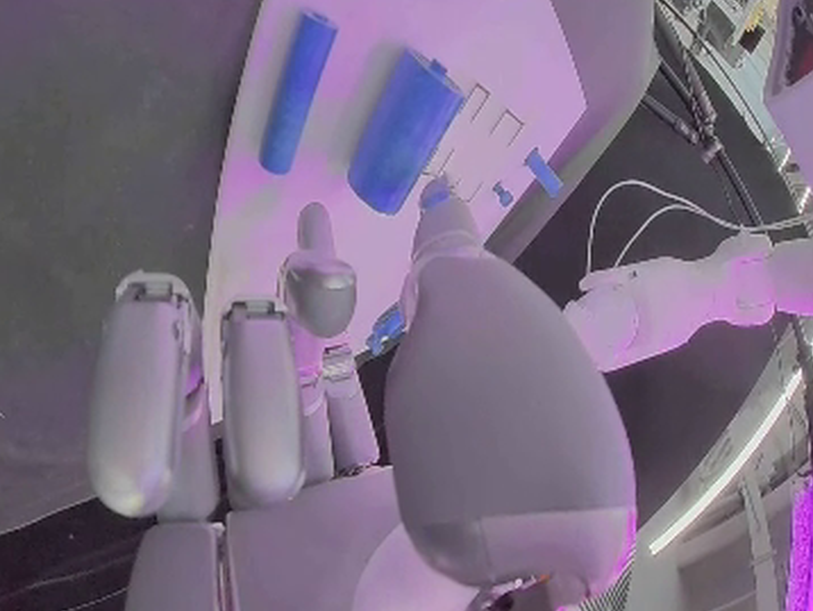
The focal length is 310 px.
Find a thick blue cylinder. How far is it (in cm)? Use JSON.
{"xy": [314, 37], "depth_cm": 8.1}
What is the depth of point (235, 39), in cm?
8.2
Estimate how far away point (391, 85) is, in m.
0.123
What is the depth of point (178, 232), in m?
0.119
